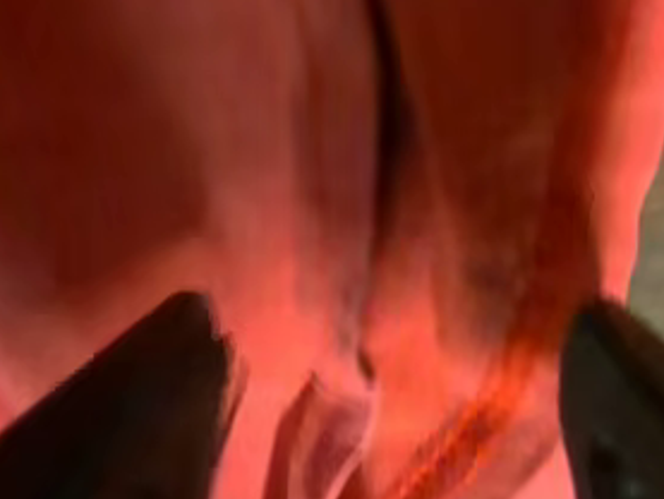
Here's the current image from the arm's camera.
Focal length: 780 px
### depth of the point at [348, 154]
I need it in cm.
The range from the camera to the point at [348, 154] is 9.9 centimetres.

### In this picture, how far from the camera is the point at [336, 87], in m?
In this image, the depth of the point at [336, 87] is roughly 0.094 metres.

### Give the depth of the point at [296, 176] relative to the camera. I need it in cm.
In camera coordinates, the point at [296, 176] has a depth of 10.6 centimetres.

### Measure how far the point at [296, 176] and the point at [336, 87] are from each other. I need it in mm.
The point at [296, 176] and the point at [336, 87] sit about 16 millimetres from each other.

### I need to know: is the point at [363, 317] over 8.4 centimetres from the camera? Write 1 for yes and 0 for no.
1

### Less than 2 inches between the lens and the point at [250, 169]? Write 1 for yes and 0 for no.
0

